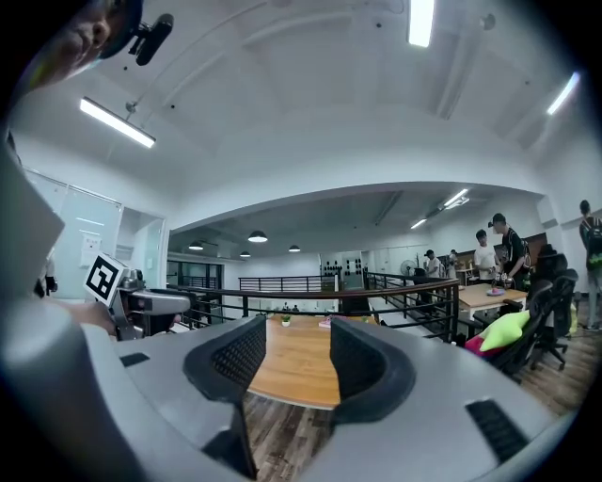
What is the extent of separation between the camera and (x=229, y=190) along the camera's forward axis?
205.5 cm

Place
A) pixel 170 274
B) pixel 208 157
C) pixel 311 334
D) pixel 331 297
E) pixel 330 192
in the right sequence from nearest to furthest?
pixel 311 334 → pixel 331 297 → pixel 330 192 → pixel 208 157 → pixel 170 274

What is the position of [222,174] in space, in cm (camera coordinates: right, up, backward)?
(-138.9, 127.4, -219.2)

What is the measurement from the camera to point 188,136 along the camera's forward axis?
2.025m

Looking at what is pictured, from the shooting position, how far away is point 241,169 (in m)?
2.071

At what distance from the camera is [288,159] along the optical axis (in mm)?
1845

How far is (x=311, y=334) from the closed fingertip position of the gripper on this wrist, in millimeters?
1036

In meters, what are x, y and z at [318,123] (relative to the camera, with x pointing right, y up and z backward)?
(0.281, 1.924, -1.822)

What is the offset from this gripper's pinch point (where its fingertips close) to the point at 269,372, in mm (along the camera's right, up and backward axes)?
(-138, -536, -420)

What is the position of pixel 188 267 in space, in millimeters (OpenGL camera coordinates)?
(-5090, -985, -5462)

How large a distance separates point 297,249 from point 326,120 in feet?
16.740

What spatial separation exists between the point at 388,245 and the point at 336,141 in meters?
5.561

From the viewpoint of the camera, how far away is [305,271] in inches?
292.99

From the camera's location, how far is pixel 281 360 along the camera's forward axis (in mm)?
633

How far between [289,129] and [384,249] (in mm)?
5971

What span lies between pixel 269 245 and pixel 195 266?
3.863 m

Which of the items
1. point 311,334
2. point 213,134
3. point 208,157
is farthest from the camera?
point 208,157

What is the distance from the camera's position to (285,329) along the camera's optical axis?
3.493 ft

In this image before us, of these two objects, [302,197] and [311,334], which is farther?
[302,197]

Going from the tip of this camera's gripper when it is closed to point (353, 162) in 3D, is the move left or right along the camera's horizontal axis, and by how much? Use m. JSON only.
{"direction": "right", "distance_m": 0.667}

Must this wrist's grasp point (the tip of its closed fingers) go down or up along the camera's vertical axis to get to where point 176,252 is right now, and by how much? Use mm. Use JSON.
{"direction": "down", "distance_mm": 191}

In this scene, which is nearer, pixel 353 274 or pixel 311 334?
pixel 311 334

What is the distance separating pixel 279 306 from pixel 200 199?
6754 millimetres

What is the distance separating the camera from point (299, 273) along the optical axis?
7464 mm

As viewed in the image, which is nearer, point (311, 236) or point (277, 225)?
point (277, 225)

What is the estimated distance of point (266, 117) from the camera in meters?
2.030

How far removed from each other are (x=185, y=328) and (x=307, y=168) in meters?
3.462
